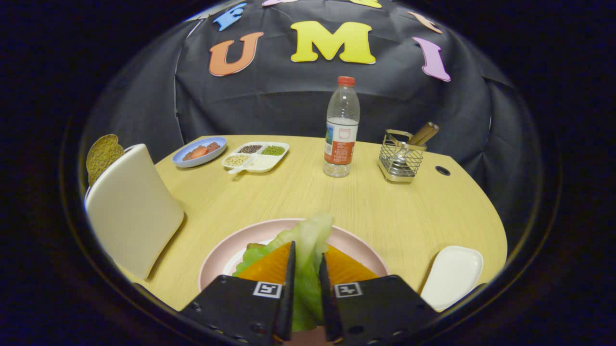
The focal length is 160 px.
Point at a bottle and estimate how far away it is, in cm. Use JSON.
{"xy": [343, 108], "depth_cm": 25.2}
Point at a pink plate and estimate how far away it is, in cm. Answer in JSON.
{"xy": [223, 258], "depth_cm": 14.2}
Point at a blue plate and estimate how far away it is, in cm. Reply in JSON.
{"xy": [198, 161], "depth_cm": 35.5}
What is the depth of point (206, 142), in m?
0.488
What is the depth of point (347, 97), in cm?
24.1
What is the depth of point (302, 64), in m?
0.485
